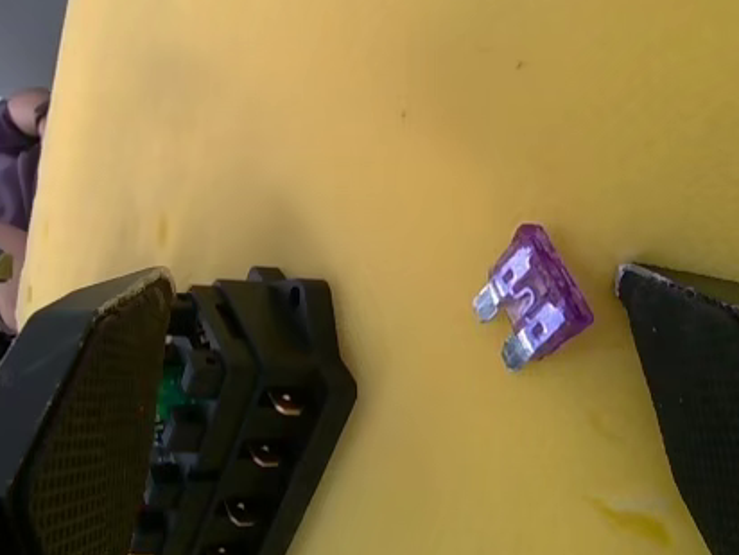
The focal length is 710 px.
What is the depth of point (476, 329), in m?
0.117
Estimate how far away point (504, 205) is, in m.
0.116
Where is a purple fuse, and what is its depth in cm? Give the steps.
Position in the image: (537, 297)
Edges: (501, 255), (557, 350)
Apparent span = sqrt((557 - 501)**2 + (350 - 255)**2) = 110 px
Actual span ~ 1.7 cm
Depth = focal length * actual span / apparent span = 710 * 1.7 / 110 = 11.0 cm
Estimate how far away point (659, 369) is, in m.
0.088
